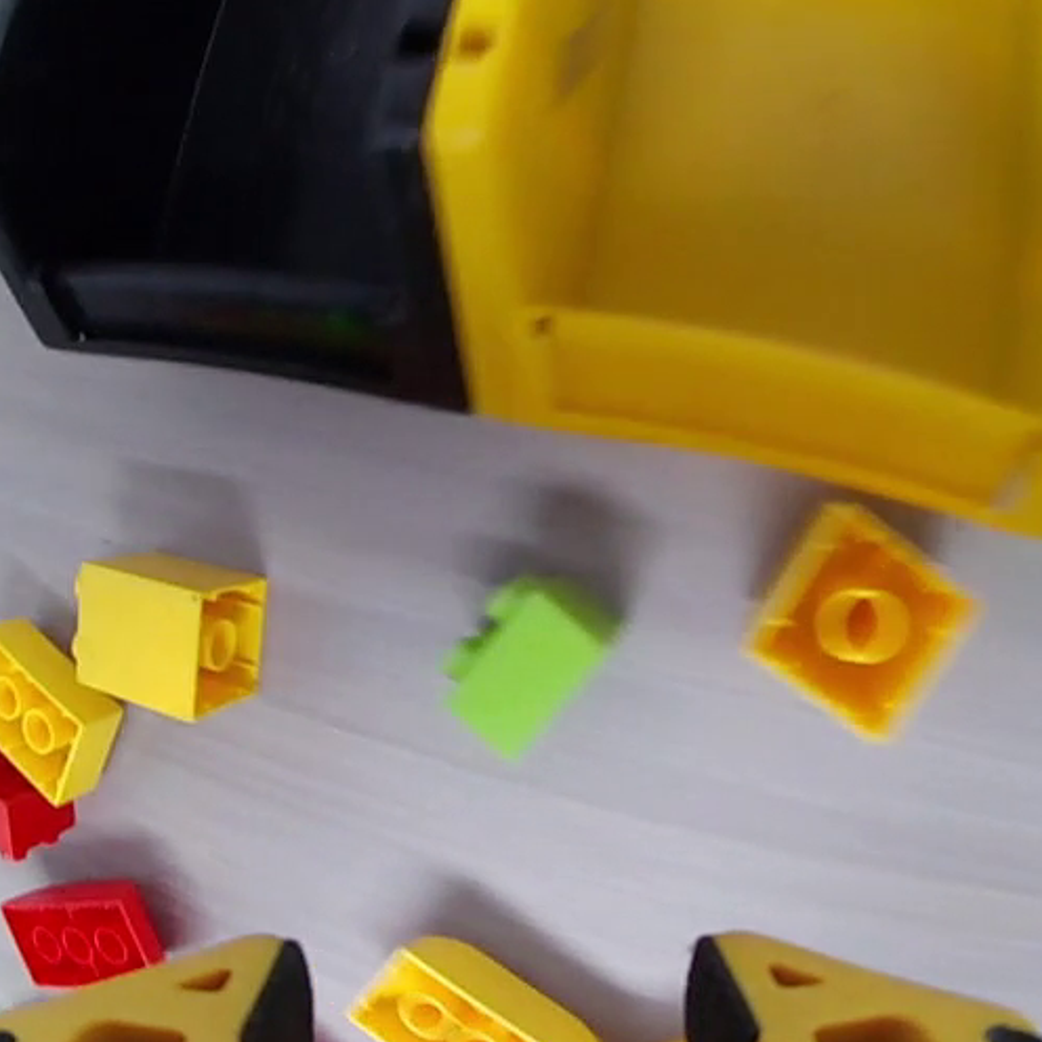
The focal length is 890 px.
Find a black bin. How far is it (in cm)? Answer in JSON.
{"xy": [204, 301], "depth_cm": 17.3}
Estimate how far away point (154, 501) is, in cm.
23.2
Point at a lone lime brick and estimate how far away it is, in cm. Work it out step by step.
Pixel: (530, 662)
Edges: (483, 627), (570, 700)
Span in pixels = √((570 - 483)² + (700 - 627)²) = 114 px
Real span ≈ 2.3 cm
Depth = focal length × real span / span in pixels = 890 × 2.3 / 114 = 18.0 cm
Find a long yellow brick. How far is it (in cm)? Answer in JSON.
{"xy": [482, 1038], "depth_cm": 19.2}
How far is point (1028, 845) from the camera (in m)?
0.179
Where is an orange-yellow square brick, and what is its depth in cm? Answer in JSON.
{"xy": [860, 616], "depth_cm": 15.0}
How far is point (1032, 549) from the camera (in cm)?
17.5
